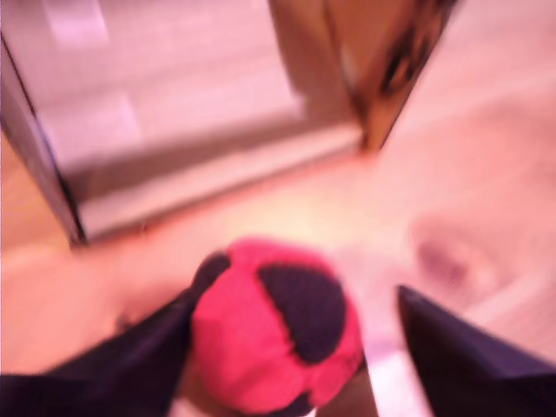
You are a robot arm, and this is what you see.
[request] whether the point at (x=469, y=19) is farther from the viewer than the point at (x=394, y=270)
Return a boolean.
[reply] True
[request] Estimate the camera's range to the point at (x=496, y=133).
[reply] About 20.4 cm from the camera.
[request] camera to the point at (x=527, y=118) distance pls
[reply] Looks like 21.1 cm.
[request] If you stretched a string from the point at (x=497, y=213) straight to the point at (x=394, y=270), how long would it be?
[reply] My estimate is 6.0 cm.
